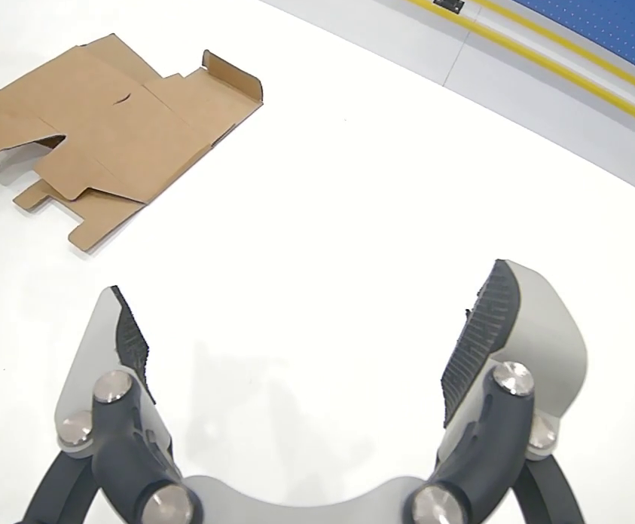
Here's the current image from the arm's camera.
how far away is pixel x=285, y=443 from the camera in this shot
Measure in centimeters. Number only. 25
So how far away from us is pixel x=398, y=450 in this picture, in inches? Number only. 10
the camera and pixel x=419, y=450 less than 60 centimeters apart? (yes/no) yes
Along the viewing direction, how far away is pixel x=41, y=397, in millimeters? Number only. 232
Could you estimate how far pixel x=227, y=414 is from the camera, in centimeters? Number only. 25
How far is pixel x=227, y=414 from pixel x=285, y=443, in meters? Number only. 0.04
